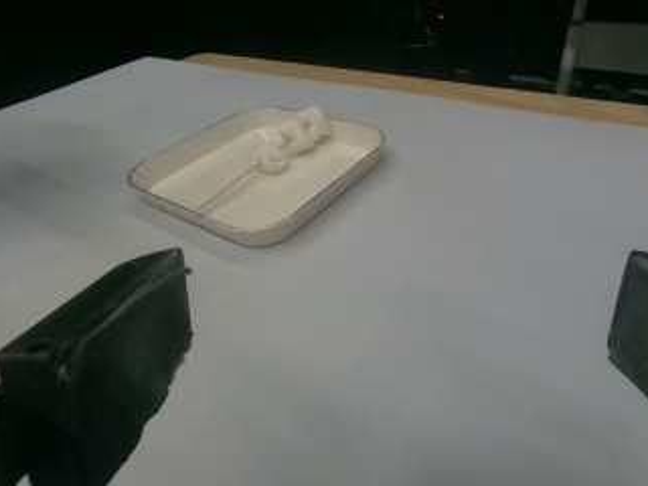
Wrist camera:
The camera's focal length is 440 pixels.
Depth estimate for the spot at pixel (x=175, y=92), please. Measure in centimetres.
52.5 centimetres.
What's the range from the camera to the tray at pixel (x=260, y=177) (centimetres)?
33.7 centimetres.
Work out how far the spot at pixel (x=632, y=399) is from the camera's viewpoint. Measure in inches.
6.5 inches.
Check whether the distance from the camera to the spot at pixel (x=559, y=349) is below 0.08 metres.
No.
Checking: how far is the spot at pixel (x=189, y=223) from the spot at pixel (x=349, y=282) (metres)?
0.126 metres.
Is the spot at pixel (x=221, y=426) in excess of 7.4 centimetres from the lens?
Yes.
